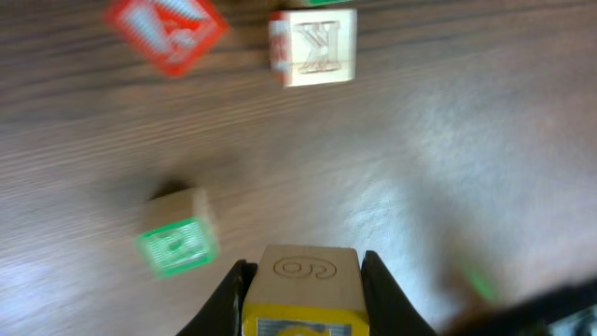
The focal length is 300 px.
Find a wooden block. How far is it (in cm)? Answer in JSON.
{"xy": [177, 244], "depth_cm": 15.0}
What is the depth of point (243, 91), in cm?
15.8
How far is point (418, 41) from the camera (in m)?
0.172
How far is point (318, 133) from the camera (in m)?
0.180
